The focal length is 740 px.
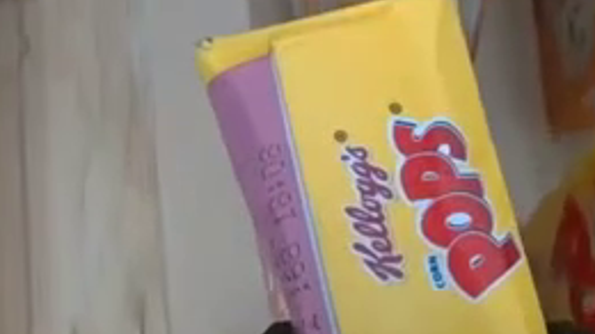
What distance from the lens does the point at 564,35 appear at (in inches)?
9.16

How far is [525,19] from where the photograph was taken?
0.885 feet

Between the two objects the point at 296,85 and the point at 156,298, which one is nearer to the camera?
the point at 296,85

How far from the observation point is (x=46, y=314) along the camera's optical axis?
0.949ft

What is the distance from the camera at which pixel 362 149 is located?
0.10 metres

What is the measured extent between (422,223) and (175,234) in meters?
0.21

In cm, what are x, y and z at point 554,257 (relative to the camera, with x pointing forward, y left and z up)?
(18.3, -6.5, -2.3)

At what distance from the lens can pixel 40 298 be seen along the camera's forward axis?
0.956 feet

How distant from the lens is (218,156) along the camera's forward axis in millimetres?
306

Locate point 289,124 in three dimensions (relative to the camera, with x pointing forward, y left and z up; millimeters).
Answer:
(100, 1, 5)

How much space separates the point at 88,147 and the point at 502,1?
0.565ft

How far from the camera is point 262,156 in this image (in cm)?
10.0

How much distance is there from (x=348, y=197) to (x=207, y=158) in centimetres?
21.4

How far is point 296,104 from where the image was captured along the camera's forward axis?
0.10 meters

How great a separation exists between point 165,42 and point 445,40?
23.7 cm

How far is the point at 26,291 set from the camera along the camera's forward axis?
0.29 m

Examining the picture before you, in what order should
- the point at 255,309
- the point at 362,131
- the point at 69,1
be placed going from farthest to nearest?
the point at 69,1 → the point at 255,309 → the point at 362,131

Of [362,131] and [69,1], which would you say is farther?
[69,1]

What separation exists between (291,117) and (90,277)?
0.704 ft

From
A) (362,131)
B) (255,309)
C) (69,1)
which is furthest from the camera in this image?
(69,1)

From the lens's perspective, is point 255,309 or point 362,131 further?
point 255,309

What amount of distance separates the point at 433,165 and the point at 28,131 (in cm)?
25.3

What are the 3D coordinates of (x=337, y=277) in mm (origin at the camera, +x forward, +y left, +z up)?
(93, -5, -14)
